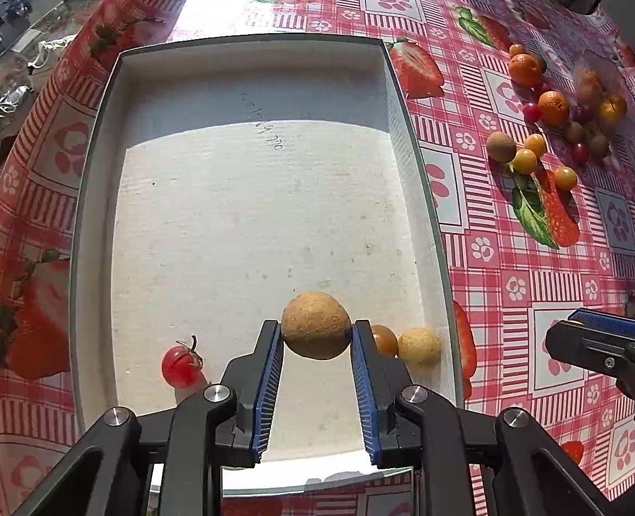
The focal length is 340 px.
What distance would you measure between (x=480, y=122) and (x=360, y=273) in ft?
0.600

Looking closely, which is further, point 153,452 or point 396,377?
point 396,377

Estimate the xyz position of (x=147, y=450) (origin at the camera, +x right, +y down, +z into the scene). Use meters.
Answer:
(-0.042, 0.048, 0.065)

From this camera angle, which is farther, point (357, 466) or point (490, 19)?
point (490, 19)

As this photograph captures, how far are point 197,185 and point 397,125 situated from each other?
142 millimetres

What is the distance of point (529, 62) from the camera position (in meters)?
0.254

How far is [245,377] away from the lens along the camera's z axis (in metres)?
0.089

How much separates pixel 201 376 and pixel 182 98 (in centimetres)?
19.7

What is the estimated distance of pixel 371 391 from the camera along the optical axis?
0.082 m

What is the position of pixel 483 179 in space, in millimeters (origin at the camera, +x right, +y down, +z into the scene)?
(132, -61, 239)

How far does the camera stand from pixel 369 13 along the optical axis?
28.3 centimetres

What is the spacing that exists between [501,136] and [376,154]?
108 mm

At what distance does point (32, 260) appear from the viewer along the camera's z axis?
162 mm

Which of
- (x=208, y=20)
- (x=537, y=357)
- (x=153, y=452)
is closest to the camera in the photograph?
(x=153, y=452)

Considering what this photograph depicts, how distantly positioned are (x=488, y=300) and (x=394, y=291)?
0.240ft

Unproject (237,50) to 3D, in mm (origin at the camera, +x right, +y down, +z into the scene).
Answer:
(-61, -156, 213)

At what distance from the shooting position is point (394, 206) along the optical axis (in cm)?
21.8

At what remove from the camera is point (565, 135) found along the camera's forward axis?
264 millimetres

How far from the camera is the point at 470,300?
211 millimetres

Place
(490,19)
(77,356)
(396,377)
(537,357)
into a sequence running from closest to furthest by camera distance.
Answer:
(396,377) < (77,356) < (537,357) < (490,19)

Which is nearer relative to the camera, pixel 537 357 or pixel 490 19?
pixel 537 357

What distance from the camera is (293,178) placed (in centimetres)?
21.3

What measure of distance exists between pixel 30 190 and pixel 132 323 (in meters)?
0.118
